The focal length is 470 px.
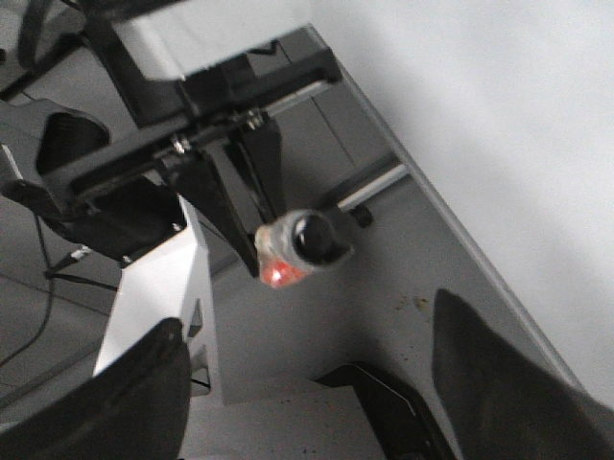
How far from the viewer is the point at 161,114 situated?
0.209 m

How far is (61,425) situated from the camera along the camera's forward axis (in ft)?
0.229

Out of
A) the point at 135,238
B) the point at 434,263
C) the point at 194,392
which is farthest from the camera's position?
the point at 434,263

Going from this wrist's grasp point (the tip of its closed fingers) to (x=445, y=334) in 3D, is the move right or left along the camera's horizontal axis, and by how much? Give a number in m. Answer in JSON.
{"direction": "right", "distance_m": 0.028}

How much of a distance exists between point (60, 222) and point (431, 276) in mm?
924

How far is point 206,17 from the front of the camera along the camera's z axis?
14.9 cm

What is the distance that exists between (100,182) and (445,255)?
108.4cm

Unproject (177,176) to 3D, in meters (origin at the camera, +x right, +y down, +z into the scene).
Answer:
(-0.060, -0.020, 0.222)

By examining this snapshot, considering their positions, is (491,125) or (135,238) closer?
(491,125)

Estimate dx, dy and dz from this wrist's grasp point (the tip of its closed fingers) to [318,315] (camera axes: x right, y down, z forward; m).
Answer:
(0.037, 0.227, 1.145)

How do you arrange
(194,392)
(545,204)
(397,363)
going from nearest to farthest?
(545,204)
(194,392)
(397,363)

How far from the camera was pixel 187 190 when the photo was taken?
0.226 m

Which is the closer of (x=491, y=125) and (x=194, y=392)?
(x=491, y=125)

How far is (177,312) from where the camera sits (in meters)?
0.533

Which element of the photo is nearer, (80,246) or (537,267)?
(537,267)

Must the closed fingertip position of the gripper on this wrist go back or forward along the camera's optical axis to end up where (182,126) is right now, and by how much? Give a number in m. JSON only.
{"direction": "forward", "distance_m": 0.097}

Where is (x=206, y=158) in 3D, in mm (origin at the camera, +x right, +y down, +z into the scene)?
(-46, -29, 225)

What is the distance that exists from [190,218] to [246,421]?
29.8 centimetres

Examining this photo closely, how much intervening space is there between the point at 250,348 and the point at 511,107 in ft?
3.466

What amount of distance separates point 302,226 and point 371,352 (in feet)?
3.439

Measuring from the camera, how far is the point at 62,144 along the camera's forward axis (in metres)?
0.414

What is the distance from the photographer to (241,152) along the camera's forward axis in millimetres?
232

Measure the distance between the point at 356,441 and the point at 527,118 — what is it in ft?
2.084

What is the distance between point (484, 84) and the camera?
41.6 centimetres

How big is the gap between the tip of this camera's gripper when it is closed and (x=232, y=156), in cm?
13.9

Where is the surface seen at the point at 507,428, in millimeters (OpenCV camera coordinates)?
(33, 34, 78)

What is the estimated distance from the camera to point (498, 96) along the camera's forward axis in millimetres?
403
